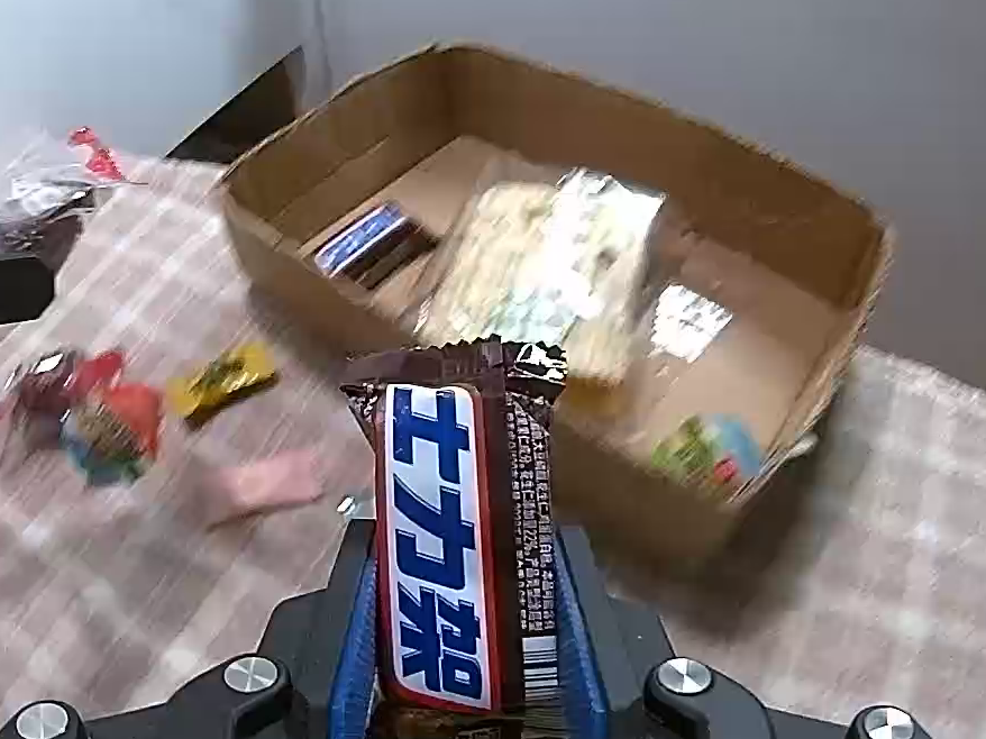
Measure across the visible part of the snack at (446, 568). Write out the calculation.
True size ≈ 2.6 cm
Edges: (377, 571), (554, 564)
Size in pixels = √((554 − 377)² + (571 − 564)²) = 177 px
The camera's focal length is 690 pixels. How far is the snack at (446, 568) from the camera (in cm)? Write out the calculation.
Depth = focal length × true size ÷ size in pixels = 690 × 2.6 ÷ 177 = 10.1 cm
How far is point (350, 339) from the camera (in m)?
0.281
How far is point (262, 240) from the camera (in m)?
0.267
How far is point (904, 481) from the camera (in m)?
0.238
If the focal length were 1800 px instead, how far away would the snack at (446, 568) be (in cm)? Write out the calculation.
Depth = focal length × true size ÷ size in pixels = 1800 × 2.6 ÷ 177 = 26.4 cm
